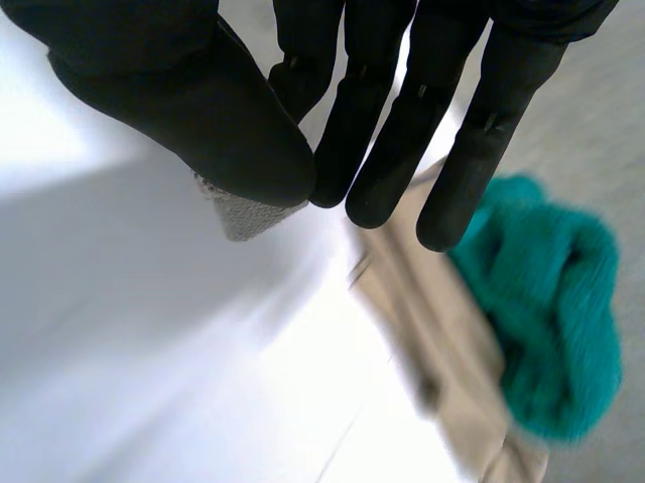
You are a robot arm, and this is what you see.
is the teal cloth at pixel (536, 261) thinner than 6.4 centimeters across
no
